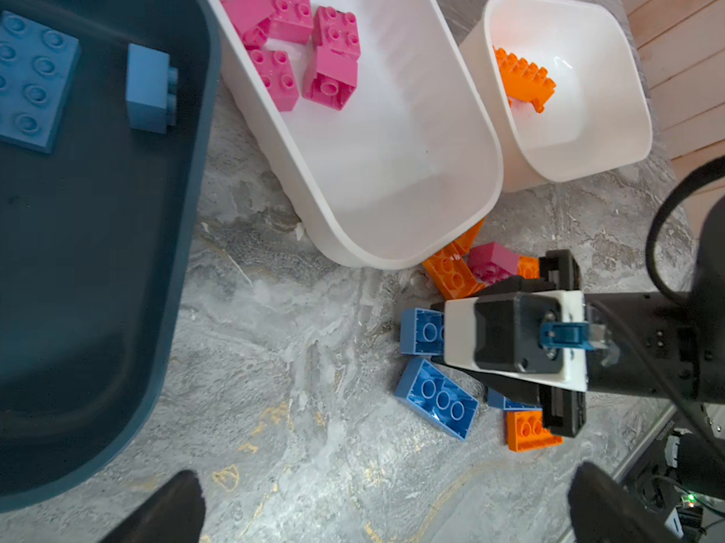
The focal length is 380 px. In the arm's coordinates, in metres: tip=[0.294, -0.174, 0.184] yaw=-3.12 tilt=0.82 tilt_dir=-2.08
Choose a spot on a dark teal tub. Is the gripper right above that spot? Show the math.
Dark teal tub: at (17, 338)
Spot straight below the gripper: (252, 413)
Gap right in the image ~ -0.117 m
Gap up in the image ~ 0.041 m
Image right, in the arm's axes = (cos(yaw), sin(yaw)) = (cos(-3.12), sin(-3.12)) = (-1.000, -0.022)
Image up, in the arm's axes = (-sin(yaw), cos(yaw)) = (0.022, -1.000)
Move = gap right * image right + gap up * image up = -0.117 * (-1.000, -0.022) + 0.041 * (0.022, -1.000) = (0.118, -0.038) m
Target = tip + move = (0.294, -0.174) + (0.118, -0.038) = (0.412, -0.212) m
Distance to move = sqrt(0.118**2 + (-0.038)**2) = 0.124 m
Lined up (within 0.02 m)? 0.124 >= 0.02, so no
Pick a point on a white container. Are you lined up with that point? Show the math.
White container: at (390, 170)
Spot straight below the gripper: (252, 413)
Gap right in the image ~ 0.098 m
Gap up in the image ~ 0.176 m
Image right, in the arm's axes = (cos(yaw), sin(yaw)) = (cos(-3.12), sin(-3.12)) = (-1.000, -0.022)
Image up, in the arm's axes = (-sin(yaw), cos(yaw)) = (0.022, -1.000)
Move = gap right * image right + gap up * image up = 0.098 * (-1.000, -0.022) + 0.176 * (0.022, -1.000) = (-0.094, -0.178) m
Target = tip + move = (0.294, -0.174) + (-0.094, -0.178) = (0.200, -0.352) m
Distance to move = sqrt((-0.094)**2 + (-0.178)**2) = 0.201 m
Lined up (within 0.02 m)? 0.201 >= 0.02, so no
